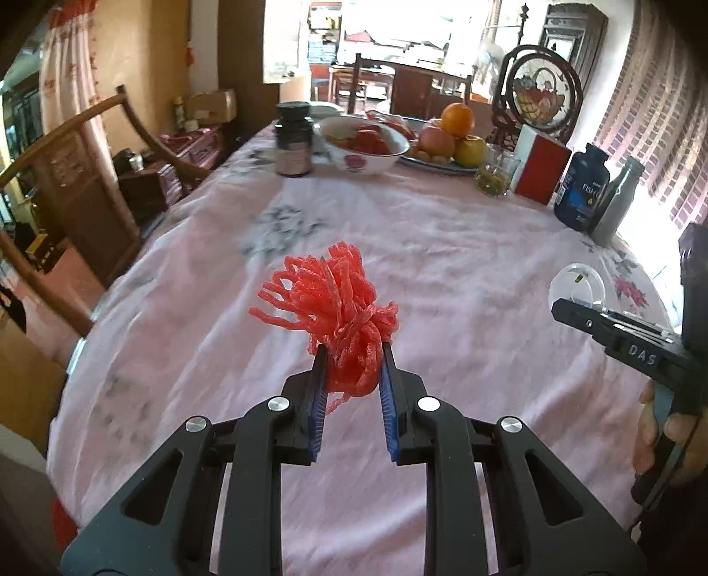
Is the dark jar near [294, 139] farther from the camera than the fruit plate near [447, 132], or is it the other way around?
The fruit plate
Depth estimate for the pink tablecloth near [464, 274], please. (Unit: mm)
285 millimeters
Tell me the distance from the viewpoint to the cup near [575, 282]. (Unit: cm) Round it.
16 centimeters
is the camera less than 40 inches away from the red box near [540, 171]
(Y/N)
Y
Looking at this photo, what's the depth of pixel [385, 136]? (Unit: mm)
424 millimeters
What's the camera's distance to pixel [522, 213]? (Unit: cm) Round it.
41 centimeters
